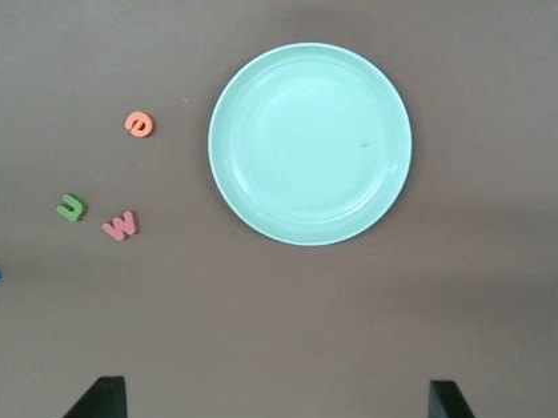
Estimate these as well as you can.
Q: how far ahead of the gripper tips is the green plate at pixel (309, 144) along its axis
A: About 37.1 centimeters along the axis.
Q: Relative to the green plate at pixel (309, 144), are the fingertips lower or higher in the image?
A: In the image, the fingertips appear lower than the green plate at pixel (309, 144).
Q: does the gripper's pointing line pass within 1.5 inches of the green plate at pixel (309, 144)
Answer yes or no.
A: no
